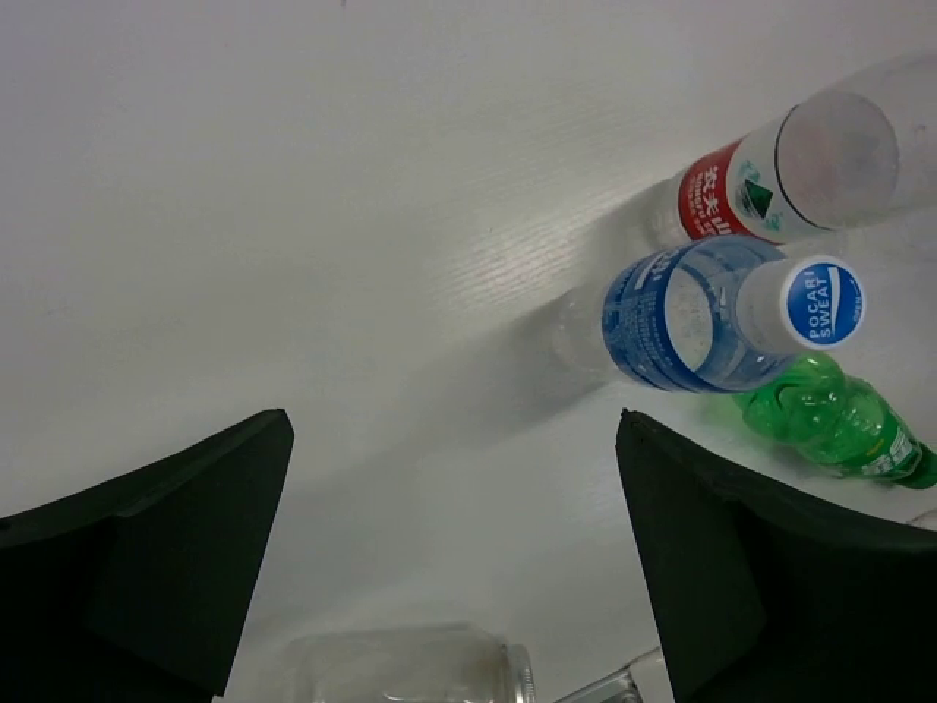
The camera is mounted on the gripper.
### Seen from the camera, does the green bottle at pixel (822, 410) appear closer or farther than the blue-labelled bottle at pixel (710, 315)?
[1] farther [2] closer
1

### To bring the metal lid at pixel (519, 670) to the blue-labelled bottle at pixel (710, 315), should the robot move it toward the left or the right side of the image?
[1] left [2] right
2

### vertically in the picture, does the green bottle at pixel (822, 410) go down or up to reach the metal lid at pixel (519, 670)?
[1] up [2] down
2

